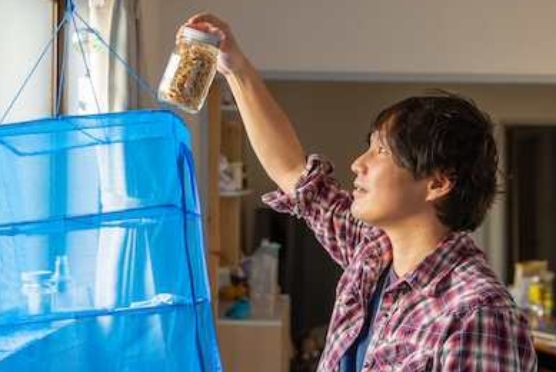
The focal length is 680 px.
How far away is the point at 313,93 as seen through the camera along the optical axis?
4103 millimetres

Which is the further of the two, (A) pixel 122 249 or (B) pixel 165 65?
(B) pixel 165 65

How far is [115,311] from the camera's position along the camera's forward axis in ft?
4.66

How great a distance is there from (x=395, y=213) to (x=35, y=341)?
0.79 m

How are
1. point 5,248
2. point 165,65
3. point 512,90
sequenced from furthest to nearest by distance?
1. point 512,90
2. point 165,65
3. point 5,248

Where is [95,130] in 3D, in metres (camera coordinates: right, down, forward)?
(-0.39, -0.12, 1.42)

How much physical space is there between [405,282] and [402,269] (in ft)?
0.29

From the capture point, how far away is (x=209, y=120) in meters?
3.27

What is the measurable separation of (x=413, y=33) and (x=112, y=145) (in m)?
2.14

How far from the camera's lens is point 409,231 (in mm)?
1311

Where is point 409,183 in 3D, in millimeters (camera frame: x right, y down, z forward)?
(246, -5, 1278)

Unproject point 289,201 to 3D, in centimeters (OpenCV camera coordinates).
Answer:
(3, 3, 159)

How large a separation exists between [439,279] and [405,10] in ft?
7.44

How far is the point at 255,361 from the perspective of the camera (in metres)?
3.28

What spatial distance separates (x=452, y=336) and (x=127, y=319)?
677mm

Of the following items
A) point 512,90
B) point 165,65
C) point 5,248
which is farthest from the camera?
point 512,90

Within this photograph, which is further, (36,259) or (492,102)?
(492,102)

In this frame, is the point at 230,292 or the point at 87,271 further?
the point at 230,292

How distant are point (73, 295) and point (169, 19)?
6.67ft

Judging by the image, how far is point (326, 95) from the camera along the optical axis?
4.11m

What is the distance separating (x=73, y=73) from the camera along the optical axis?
7.63 ft

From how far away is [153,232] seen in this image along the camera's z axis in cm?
142

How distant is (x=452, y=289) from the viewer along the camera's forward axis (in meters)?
1.17
